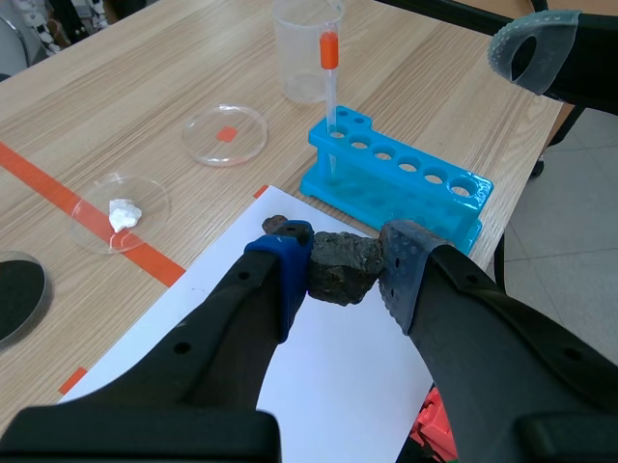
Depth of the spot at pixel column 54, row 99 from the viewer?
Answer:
452 mm
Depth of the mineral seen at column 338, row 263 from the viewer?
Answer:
134 mm
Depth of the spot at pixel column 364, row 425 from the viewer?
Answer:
254 mm
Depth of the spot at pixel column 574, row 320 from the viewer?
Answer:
1000 mm
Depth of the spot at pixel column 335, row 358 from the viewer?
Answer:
280 mm
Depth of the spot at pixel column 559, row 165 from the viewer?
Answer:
1319 mm
